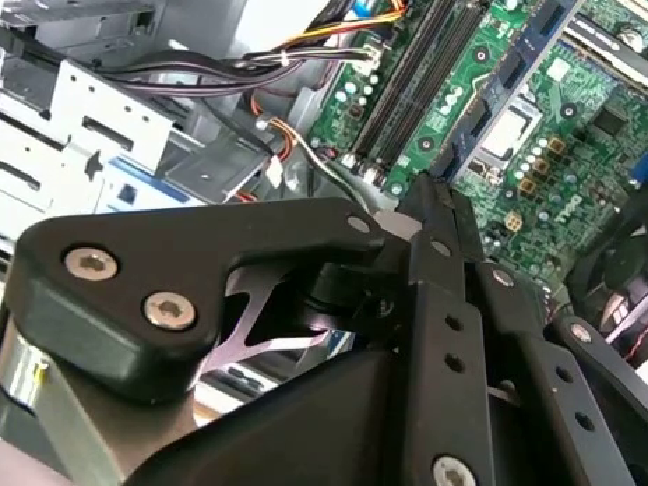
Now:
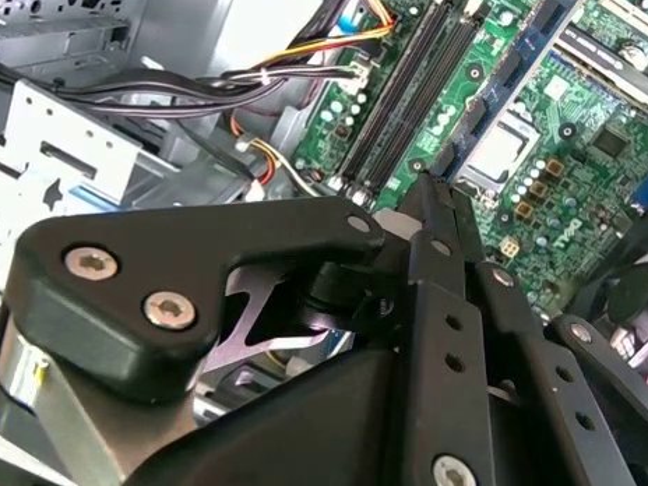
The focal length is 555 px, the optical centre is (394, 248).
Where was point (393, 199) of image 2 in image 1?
[403, 175]
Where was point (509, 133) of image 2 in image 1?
[513, 113]
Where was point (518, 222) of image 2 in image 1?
[522, 198]
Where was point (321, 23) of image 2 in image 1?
[337, 7]
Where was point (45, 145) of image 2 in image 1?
[87, 120]
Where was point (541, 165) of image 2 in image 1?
[543, 143]
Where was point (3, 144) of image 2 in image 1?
[48, 118]
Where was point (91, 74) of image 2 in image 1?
[121, 56]
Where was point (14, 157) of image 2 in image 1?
[58, 130]
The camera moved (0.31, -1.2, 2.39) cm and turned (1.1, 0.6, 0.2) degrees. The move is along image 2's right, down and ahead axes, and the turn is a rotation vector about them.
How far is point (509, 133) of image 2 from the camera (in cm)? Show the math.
Match in image 1: (513, 113)
Lens distortion: small
Corrected for the turn = (513, 113) rotated by (-1.1, -0.6, -0.2) degrees = (506, 124)
Shift in y = 124 - 133 = -9 px, too small to triangulate
Depth ≈ 37.6 cm
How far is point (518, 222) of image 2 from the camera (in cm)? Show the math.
Match in image 1: (522, 198)
Lens distortion: small
Corrected for the turn = (522, 198) rotated by (-1.1, -0.6, -0.2) degrees = (516, 208)
Shift in y = 208 - 222 = -14 px
Pixels from centre = 208 - 248 = -40 px
Depth = (focal length * move down - pixels from centre * move ahead) / shift = (555 * (-1.2) - (-40) * 2.39) / (-14) = (-666 - (-95.6)) / (-14) = -570.4 / (-14) = 40.7 cm
